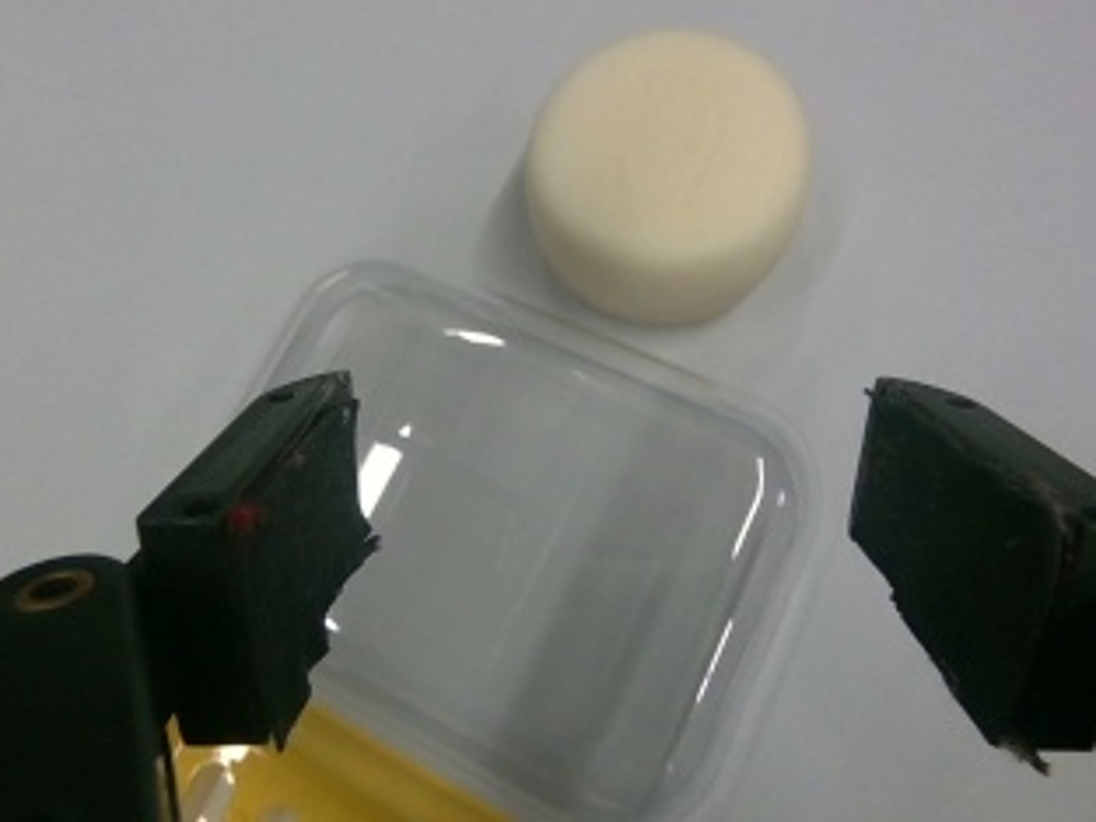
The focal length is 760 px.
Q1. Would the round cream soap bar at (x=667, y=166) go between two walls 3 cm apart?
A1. no

